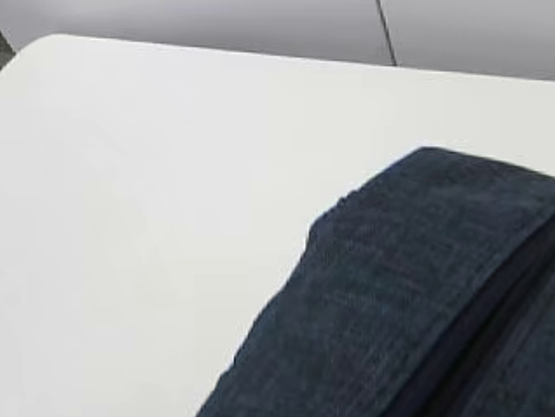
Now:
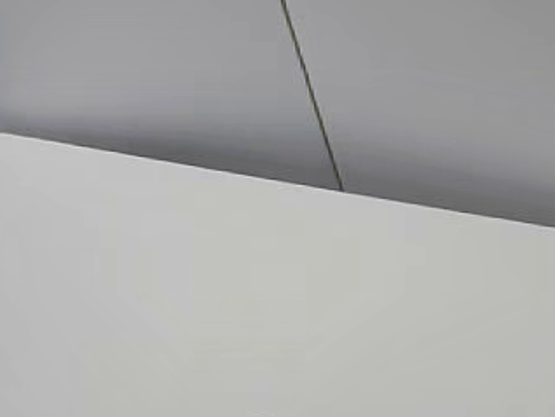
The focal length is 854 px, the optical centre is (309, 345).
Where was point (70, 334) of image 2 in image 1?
[144, 212]
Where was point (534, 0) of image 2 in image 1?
out of view
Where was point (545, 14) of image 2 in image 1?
out of view
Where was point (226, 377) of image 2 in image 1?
[298, 241]
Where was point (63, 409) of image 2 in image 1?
[144, 278]
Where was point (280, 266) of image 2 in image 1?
[343, 139]
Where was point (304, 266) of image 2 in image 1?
[367, 137]
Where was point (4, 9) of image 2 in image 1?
out of view
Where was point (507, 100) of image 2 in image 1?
out of view
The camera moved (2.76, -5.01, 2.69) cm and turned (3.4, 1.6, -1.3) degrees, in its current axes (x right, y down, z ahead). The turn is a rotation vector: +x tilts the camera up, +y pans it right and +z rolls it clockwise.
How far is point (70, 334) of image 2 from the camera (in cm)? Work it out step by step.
Match in image 1: (144, 212)
Lens distortion: small
Without the rotation = (144, 212) rotated by (-3.4, -1.6, 1.3) degrees = (123, 259)
Disparity in y = 259 − 334 = -75 px
Pixels from centre = 259 − 345 = -86 px
Depth = (focal length × move down − pixels from centre × move ahead) ÷ disparity = (854 × (-5.01) − (-86) × 2.69) ÷ (-75) = (-4278.54 − (-231.34)) ÷ (-75) = -4047.2 ÷ (-75) = 54.0 cm
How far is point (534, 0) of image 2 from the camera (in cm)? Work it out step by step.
Match in image 1: out of view, so can't triangulate
Depth ≈ 40.5 cm
